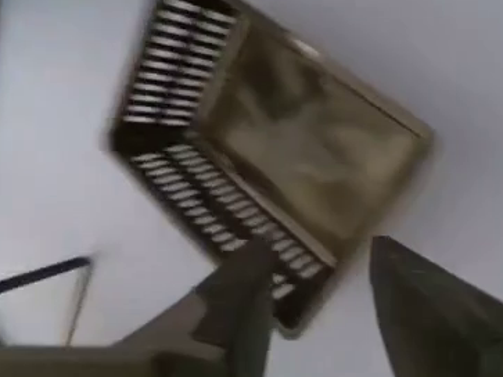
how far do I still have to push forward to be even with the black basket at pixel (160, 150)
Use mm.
166 millimetres ahead.
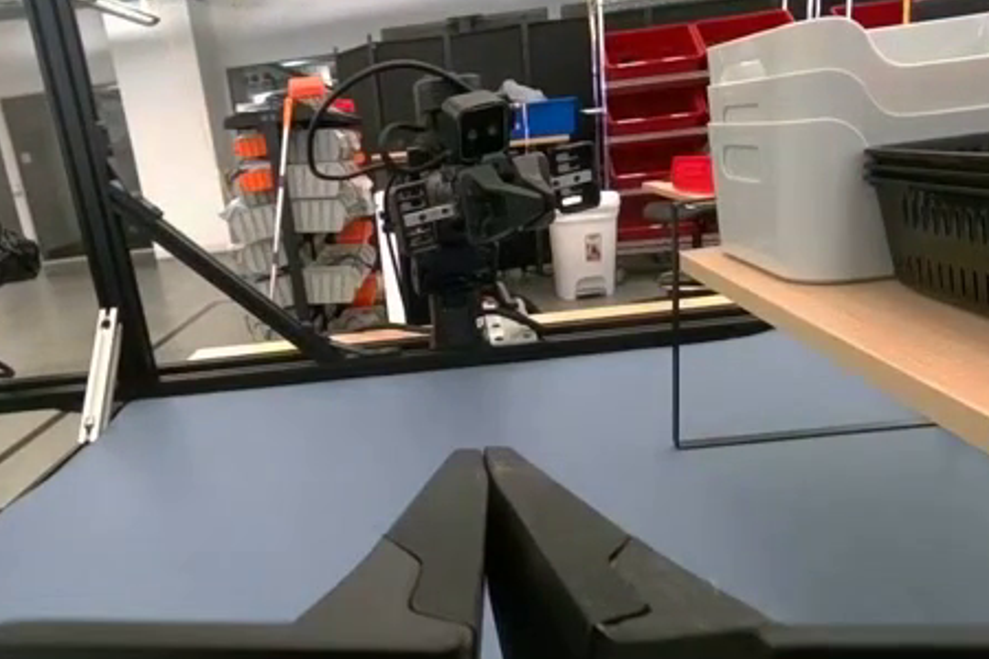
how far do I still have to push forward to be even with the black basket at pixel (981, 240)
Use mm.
167 millimetres ahead.
